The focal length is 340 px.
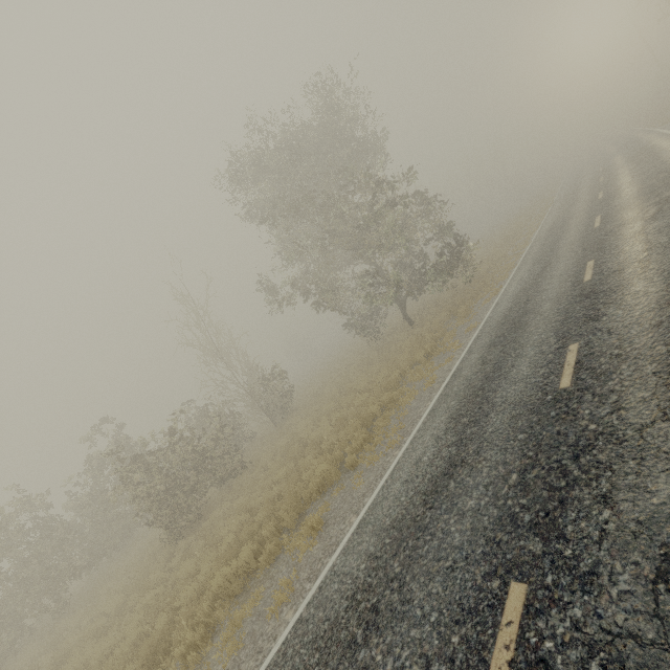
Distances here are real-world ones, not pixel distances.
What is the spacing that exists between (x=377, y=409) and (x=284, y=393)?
38.4 feet

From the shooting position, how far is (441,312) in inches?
754

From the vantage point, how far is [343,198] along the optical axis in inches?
620

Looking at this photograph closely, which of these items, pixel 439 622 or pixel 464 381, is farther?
pixel 464 381

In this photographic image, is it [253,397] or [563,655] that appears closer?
[563,655]

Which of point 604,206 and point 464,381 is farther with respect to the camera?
point 604,206

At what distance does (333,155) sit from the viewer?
17641 mm

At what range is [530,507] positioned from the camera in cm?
417

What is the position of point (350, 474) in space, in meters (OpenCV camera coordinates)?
(0.41, 3.81, 9.12)

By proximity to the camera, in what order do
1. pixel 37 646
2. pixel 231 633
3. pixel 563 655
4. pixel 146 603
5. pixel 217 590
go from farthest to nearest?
pixel 37 646, pixel 146 603, pixel 217 590, pixel 231 633, pixel 563 655

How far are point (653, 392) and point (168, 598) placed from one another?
39.9 ft

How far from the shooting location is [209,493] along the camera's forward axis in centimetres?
1767

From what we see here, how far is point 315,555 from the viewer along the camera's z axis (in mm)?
6902

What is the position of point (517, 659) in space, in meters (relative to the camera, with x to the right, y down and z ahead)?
(1.60, 2.84, 2.94)

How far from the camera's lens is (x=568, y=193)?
86.0 ft

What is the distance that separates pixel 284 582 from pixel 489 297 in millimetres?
13353

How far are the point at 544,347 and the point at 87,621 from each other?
18.7 metres

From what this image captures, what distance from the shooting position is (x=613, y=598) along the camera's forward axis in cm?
287

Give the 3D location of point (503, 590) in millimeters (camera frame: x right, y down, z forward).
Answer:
(1766, 2691, 3521)

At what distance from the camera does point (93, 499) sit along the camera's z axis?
734 inches

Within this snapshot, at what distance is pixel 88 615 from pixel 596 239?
77.8 ft

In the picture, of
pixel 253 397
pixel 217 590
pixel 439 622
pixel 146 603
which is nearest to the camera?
pixel 439 622
